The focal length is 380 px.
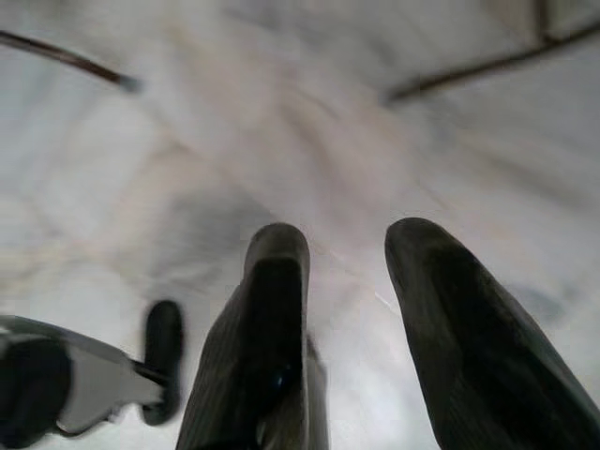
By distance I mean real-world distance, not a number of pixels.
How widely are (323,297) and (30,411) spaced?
0.414m

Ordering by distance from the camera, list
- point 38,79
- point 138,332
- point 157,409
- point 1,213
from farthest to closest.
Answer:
point 38,79
point 1,213
point 138,332
point 157,409

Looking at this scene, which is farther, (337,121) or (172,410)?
(337,121)

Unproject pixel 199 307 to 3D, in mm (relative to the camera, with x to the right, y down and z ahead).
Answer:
(-171, 144, 644)

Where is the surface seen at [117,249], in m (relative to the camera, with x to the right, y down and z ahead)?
(-0.320, 0.047, 0.665)

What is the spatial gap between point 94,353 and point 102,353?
19 millimetres

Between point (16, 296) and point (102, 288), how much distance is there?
0.155 m

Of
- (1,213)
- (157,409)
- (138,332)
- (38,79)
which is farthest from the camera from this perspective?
(38,79)

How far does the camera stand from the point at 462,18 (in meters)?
0.804

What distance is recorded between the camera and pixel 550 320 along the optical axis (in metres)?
0.613

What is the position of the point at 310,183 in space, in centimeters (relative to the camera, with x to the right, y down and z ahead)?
(1.9, -6.8, 65.2)

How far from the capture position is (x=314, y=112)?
0.689m

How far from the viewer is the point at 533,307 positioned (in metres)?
0.617

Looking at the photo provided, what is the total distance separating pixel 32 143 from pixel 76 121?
101 millimetres

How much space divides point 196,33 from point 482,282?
0.873 meters

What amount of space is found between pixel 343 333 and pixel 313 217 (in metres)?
0.197

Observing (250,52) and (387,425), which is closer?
(387,425)

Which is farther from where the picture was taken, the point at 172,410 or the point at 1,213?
the point at 1,213

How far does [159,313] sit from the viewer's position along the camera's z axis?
63.2cm

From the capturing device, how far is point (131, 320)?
2.120 ft

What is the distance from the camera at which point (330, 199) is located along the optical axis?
0.646 metres

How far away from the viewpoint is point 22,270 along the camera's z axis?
2.203 ft

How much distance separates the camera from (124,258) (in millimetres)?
662
